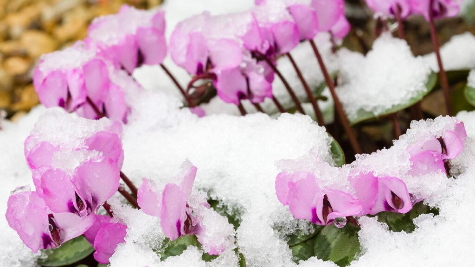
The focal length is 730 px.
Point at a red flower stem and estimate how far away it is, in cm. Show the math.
Location: (337, 102)
Opposite edges: (311, 39), (358, 153)
Apparent size = √((358 - 311)² + (153 - 39)²) = 123 px
True size ≈ 4.5 cm
Distance from the camera = focal length · true size / apparent size = 730 · 4.5 / 123 = 26.7 cm
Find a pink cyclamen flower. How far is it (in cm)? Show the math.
Location: (82, 83)
Opposite edges: (36, 68), (124, 97)
Apparent size = √((124 - 36)² + (97 - 68)²) = 93 px
True size ≈ 3.2 cm
Distance from the camera = focal length · true size / apparent size = 730 · 3.2 / 93 = 25.1 cm
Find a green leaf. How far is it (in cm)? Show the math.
Location: (398, 107)
Opposite edges: (351, 125), (436, 82)
Apparent size = √((436 - 351)² + (125 - 82)²) = 95 px
True size ≈ 3.4 cm
Distance from the camera = focal length · true size / apparent size = 730 · 3.4 / 95 = 26.1 cm
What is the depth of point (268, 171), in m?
0.232
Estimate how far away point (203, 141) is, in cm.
25.1
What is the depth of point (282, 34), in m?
0.246
